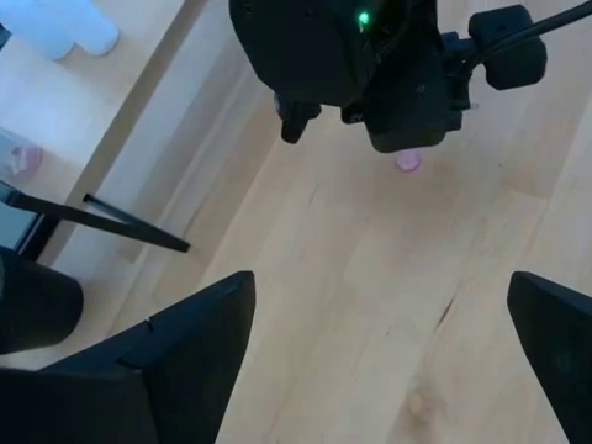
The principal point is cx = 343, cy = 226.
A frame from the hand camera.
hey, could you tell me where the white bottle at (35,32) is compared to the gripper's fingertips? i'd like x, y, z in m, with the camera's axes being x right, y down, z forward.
[-0.268, -0.180, 0.220]
